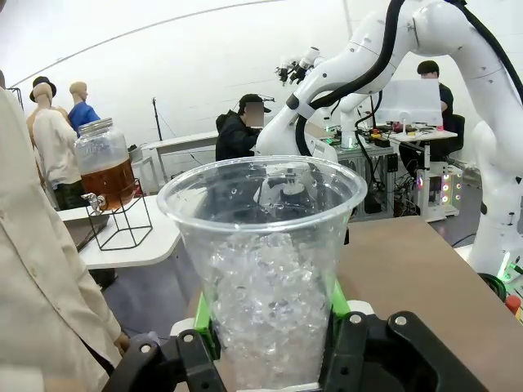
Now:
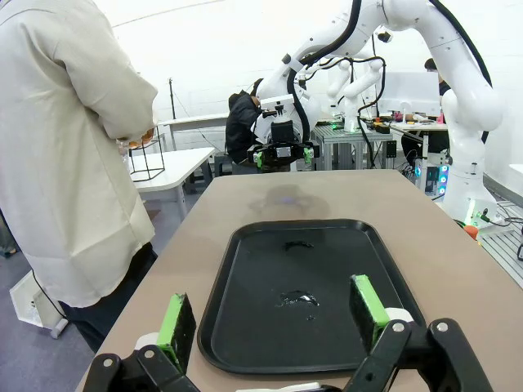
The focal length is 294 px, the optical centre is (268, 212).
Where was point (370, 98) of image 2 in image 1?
[364, 107]
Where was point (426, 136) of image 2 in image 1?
[427, 146]
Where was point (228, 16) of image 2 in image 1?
[210, 29]
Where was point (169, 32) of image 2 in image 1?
[150, 49]
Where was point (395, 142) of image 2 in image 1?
[395, 155]
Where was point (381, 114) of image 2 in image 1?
[378, 124]
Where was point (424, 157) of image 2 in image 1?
[426, 168]
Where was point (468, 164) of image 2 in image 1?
[505, 214]
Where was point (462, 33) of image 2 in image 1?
[504, 59]
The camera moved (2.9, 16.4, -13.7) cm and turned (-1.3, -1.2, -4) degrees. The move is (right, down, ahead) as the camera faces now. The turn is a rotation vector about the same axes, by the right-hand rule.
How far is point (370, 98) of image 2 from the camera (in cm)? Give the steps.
In image 1: (364, 107)
Lens distortion: too large to triangulate
Estimated depth ≈ 253.2 cm
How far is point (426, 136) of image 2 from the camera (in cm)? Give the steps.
In image 1: (427, 146)
Lens distortion: too large to triangulate
Estimated depth ≈ 238.7 cm
